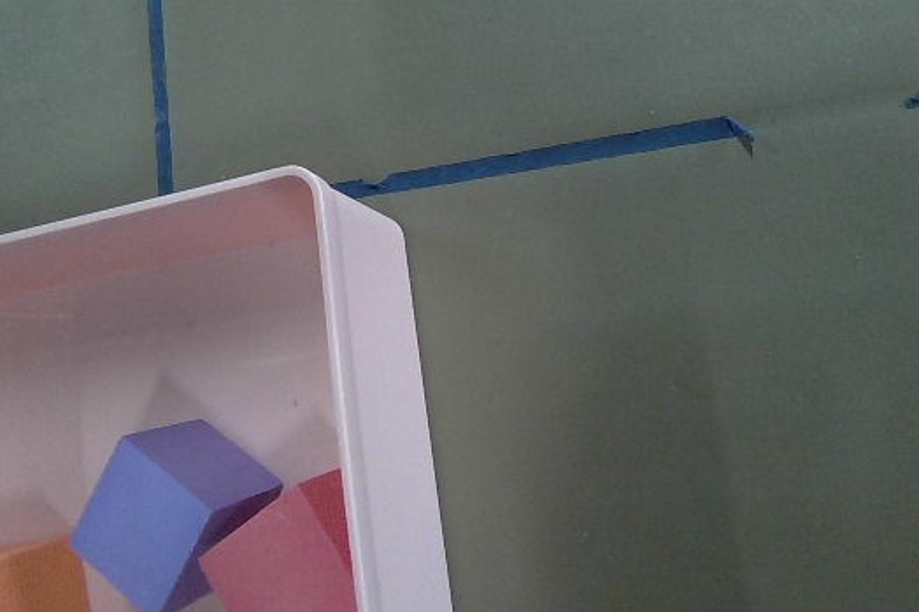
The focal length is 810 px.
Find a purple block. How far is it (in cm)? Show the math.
Location: (178, 488)
Endpoints: (106, 468), (213, 546)
Size in the image = √((213 − 106)² + (546 − 468)²) = 132 px
True size ≈ 6.3 cm
Depth = focal length × true size ÷ size in the image = 810 × 6.3 ÷ 132 = 38.7 cm
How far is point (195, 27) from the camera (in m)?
0.470
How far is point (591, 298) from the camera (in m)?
0.378
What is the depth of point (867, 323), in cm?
33.9
